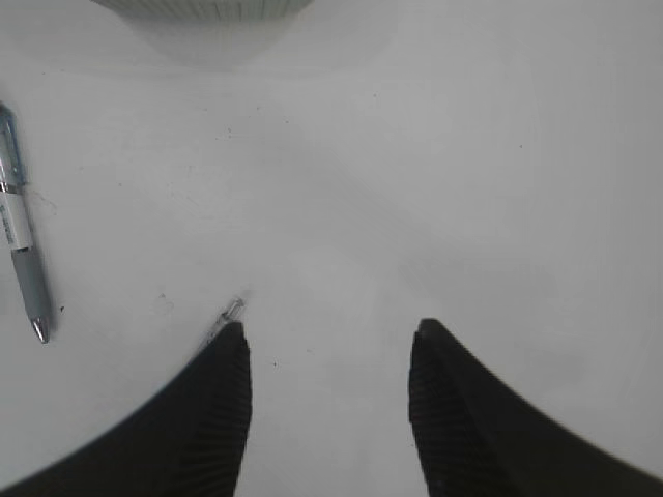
> Tell me the distance from the viewpoint to the spot at pixel <299, 358>.
about 32.2 cm
> Tell me the distance from the viewpoint to the spot at pixel <285, 441>.
about 32.6 cm
> Tell me the distance from the viewpoint to the spot at pixel <177, 75>.
about 29.5 cm
> Tell me the distance from the viewpoint to the spot at pixel <168, 117>.
about 29.7 cm
> Tell me the distance from the viewpoint to the spot at pixel <421, 130>.
about 31.8 cm
> Tell me the distance from the viewpoint to the spot at pixel <78, 143>.
about 29.2 cm
